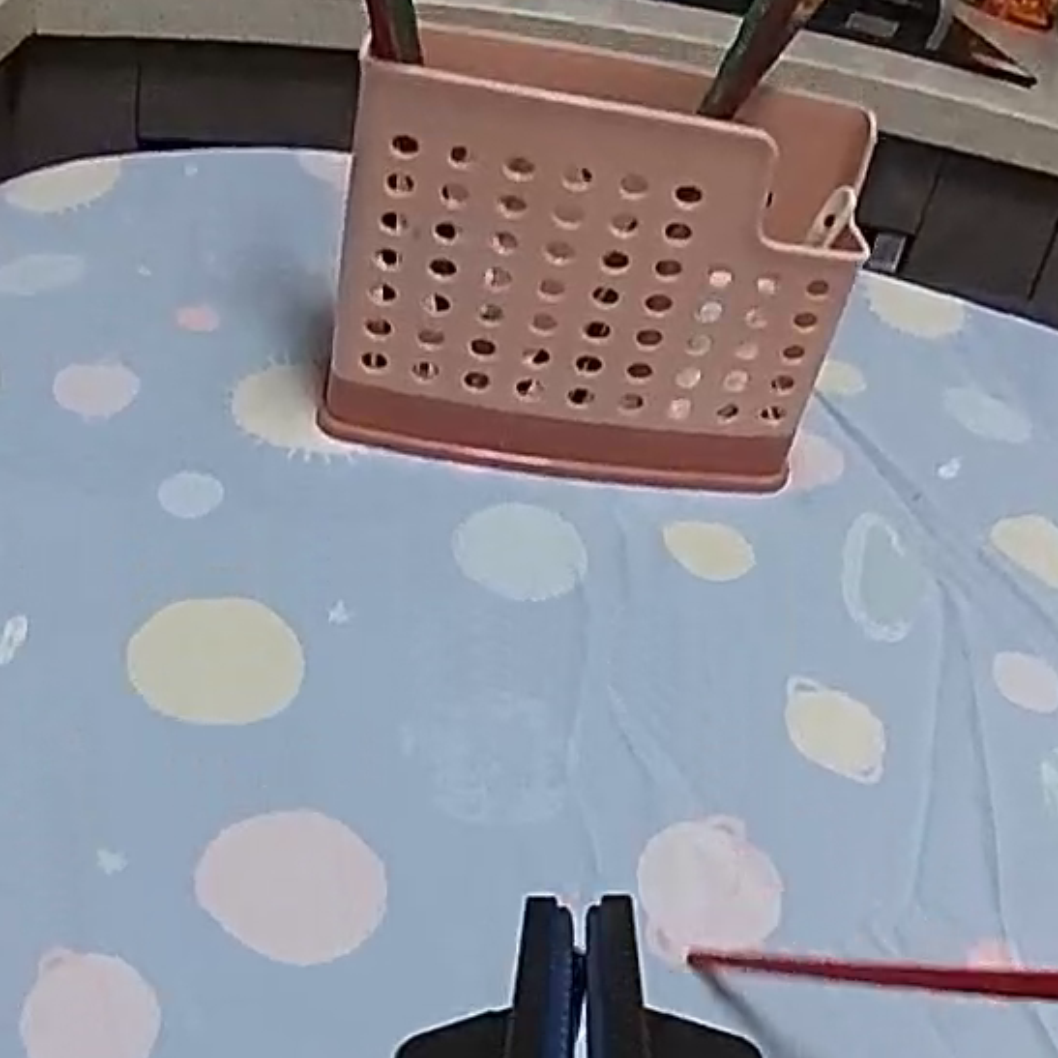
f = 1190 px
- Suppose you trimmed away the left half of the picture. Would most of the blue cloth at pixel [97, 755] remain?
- no
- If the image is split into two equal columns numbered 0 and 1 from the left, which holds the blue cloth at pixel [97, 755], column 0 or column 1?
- column 0
